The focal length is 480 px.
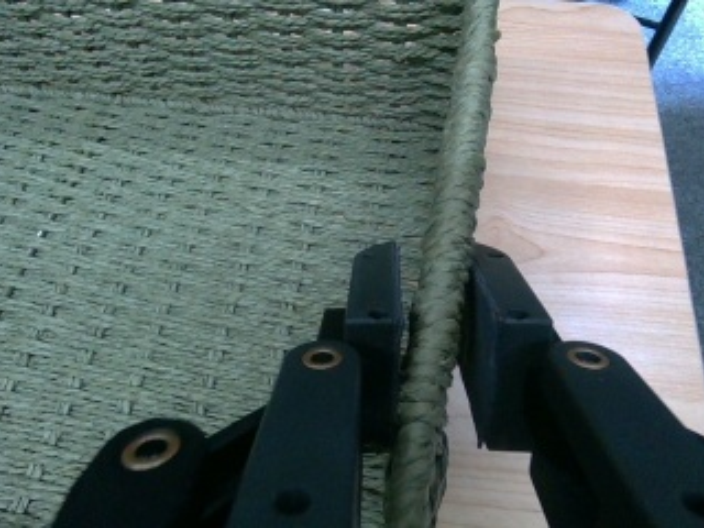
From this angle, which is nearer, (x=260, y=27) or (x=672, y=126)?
(x=260, y=27)

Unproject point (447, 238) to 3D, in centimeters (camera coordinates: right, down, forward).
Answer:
(1.9, -0.5, 9.2)

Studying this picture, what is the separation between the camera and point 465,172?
0.100m

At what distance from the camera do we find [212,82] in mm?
246

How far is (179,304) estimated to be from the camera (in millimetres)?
205

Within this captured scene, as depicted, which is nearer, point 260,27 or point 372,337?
point 372,337

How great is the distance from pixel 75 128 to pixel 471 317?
0.251 meters

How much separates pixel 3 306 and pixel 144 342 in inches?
2.65

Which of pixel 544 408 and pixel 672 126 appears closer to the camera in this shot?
pixel 544 408

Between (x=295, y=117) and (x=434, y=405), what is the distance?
0.203 metres

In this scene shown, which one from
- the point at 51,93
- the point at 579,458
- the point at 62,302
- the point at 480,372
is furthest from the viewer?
the point at 51,93

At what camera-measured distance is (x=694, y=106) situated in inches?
45.27

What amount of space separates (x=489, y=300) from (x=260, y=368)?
125 mm

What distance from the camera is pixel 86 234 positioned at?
0.226m

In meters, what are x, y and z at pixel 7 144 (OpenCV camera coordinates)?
(-0.178, -0.062, 0.258)

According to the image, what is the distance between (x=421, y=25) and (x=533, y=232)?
0.102 m

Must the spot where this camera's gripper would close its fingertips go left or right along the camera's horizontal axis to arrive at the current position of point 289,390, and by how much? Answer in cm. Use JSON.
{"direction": "left", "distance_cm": 2.4}

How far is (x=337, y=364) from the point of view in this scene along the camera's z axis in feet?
0.235

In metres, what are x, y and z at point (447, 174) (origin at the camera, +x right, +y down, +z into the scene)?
(0.021, -0.019, 0.101)

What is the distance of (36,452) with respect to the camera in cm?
18.1

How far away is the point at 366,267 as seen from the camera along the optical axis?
0.313 feet

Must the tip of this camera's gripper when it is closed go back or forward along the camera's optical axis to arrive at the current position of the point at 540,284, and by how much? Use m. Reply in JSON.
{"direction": "forward", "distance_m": 0.089}

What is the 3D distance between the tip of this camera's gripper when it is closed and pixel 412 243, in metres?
0.097

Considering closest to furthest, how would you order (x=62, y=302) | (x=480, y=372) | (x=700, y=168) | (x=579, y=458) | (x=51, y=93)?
1. (x=579, y=458)
2. (x=480, y=372)
3. (x=62, y=302)
4. (x=51, y=93)
5. (x=700, y=168)

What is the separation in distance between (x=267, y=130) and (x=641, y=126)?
194mm

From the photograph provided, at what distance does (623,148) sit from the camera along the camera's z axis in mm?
233

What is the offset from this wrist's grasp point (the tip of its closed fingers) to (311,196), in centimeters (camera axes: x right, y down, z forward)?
(-3.4, -3.8, 11.4)
